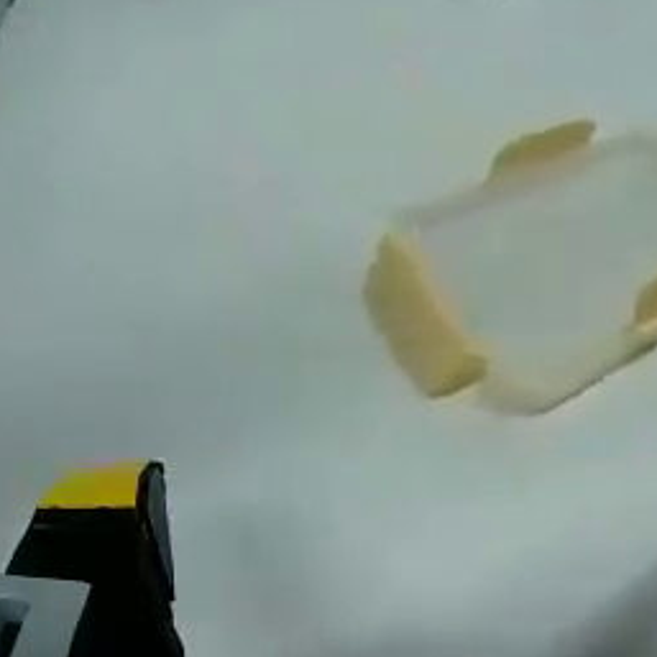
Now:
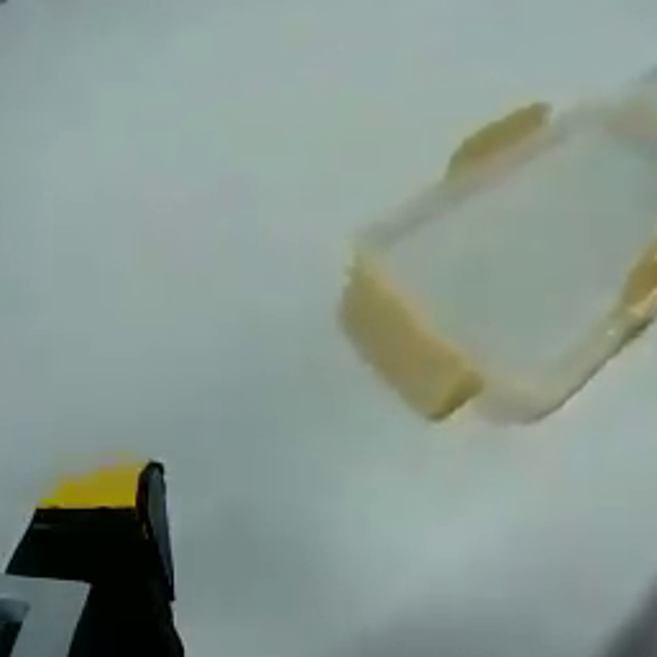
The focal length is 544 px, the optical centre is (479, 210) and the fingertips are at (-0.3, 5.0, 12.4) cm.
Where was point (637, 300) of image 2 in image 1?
[649, 318]
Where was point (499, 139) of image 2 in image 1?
[541, 149]
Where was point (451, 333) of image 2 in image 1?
[464, 321]
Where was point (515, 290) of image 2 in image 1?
[533, 291]
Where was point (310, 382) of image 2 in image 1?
[322, 347]
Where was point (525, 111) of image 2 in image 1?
[568, 126]
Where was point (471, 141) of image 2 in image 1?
[513, 148]
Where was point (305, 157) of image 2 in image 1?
[355, 140]
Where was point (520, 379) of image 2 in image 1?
[525, 375]
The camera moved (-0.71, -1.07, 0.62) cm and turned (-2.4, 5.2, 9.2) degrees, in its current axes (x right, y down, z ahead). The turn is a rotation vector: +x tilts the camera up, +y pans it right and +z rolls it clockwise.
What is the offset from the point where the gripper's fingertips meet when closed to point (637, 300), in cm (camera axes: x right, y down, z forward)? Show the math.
In image 1: (649, 318)
Lens distortion: small
With the camera's turn undone = (649, 318) rotated by (2.4, -5.2, -9.2) degrees = (608, 268)
Shift in y = 268 - 300 = -32 px
Pixels from centre = 268 - 210 = 58 px
Depth = (focal length * move down - pixels from centre * move ahead) / shift = (544 * (-1.07) - 58 * 0.62) / (-32) = (-582.08 - 35.96) / (-32) = -618.04 / (-32) = 19.3 cm
Right of the camera ~ 5.9 cm
Down from the camera ~ 3.3 cm
From the fingertips = (right, down, depth) - fingertips = (5.9, 3.3, 19.3) - (-0.3, 5.0, 12.4) = (6.2, -1.7, 6.9) cm
Is that point where the fingertips would close? no
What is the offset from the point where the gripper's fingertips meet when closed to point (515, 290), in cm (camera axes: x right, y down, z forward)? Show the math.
In image 1: (533, 291)
Lens distortion: small
With the camera's turn undone = (533, 291) rotated by (2.4, -5.2, -9.2) degrees = (494, 262)
Shift in y = 262 - 290 = -28 px
Pixels from centre = 262 - 210 = 52 px
Depth = (focal length * move down - pixels from centre * move ahead) / shift = (544 * (-1.07) - 52 * 0.62) / (-28) = (-582.08 - 32.24) / (-28) = -614.32 / (-28) = 21.9 cm
Right of the camera = (x - centre x) * depth / focal length = (515 - 479) * 21.9 / 544 = 1.4 cm
Down from the camera = (y - centre y) * depth / focal length = (290 - 210) * 21.9 / 544 = 3.2 cm
From the fingertips = (right, down, depth) - fingertips = (1.4, 3.2, 21.9) - (-0.3, 5.0, 12.4) = (1.7, -1.8, 9.5) cm
Is that point where the fingertips would close? no
